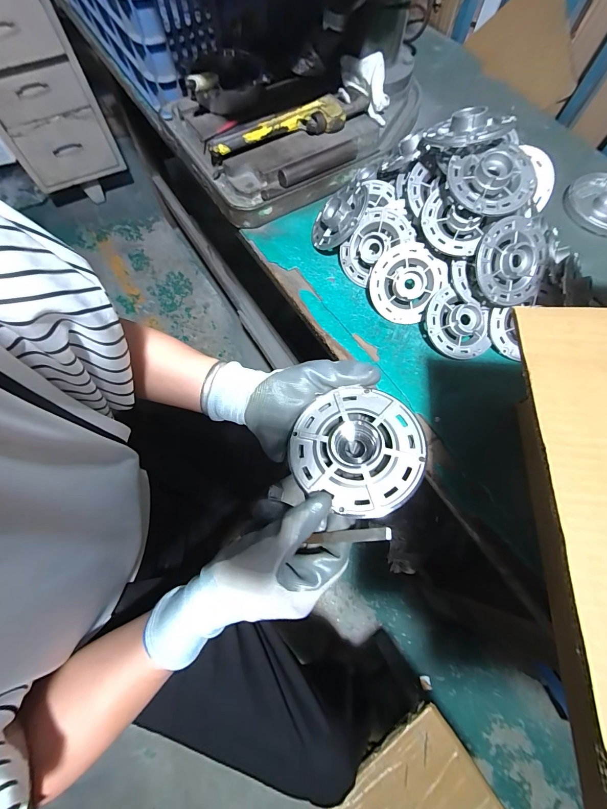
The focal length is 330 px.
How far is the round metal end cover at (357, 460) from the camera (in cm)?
27.3
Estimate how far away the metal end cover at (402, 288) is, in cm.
48.1
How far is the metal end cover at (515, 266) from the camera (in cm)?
44.1
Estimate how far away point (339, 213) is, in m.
0.514
